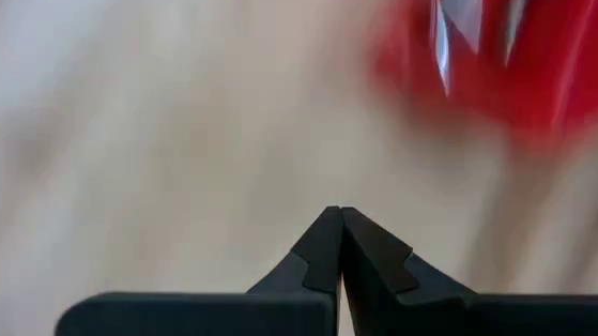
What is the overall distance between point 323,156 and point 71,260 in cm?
14.4

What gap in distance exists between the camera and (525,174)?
207 mm

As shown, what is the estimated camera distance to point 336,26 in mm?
193

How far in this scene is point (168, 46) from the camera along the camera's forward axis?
0.608 feet

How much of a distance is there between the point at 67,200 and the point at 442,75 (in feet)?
0.70

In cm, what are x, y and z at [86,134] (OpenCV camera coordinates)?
(-11.0, -1.8, 18.3)

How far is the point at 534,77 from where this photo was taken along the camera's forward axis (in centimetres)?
18.2

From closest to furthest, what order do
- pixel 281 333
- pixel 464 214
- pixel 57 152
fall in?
pixel 281 333
pixel 57 152
pixel 464 214

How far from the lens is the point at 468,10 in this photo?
188mm

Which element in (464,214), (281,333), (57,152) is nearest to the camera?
(281,333)

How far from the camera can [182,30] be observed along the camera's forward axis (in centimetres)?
18.6

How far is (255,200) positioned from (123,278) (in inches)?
3.16

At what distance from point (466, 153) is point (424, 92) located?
0.04 meters

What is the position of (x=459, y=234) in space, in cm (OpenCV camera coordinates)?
(9.7, 4.0, 20.4)

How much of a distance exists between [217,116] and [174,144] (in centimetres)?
2.7

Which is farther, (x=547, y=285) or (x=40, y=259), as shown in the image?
(x=547, y=285)

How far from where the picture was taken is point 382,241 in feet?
0.26

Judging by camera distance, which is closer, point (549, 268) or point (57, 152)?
point (57, 152)

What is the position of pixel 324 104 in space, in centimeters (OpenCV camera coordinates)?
(1.5, -3.6, 19.4)

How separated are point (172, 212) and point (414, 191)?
136 millimetres

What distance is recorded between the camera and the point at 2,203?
7.08 inches

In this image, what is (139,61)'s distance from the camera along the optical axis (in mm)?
184

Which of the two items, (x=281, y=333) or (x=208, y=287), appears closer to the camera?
(x=281, y=333)
